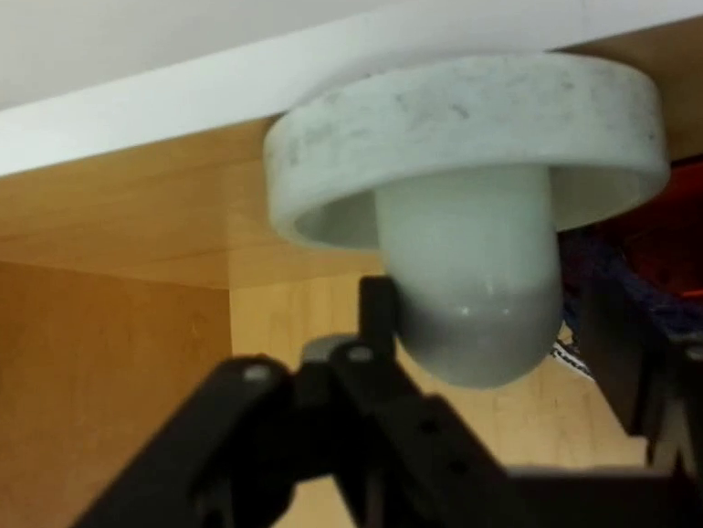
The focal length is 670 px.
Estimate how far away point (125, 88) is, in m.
0.167
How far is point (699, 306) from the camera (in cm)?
22.9
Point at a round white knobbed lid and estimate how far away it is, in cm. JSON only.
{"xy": [557, 111], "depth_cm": 13.1}
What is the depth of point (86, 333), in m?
0.338
